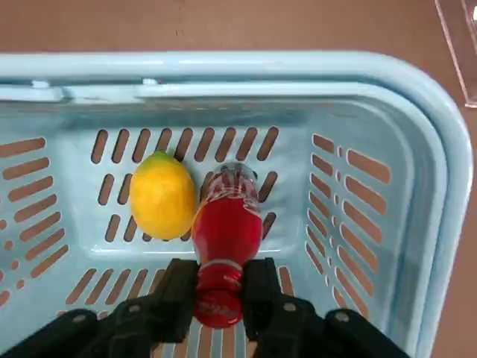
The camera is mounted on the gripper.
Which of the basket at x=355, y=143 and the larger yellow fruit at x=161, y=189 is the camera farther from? The larger yellow fruit.
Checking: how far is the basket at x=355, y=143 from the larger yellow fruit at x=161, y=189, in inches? Around 6.5 inches.
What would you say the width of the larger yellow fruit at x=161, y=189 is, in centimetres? Around 6.0 centimetres.
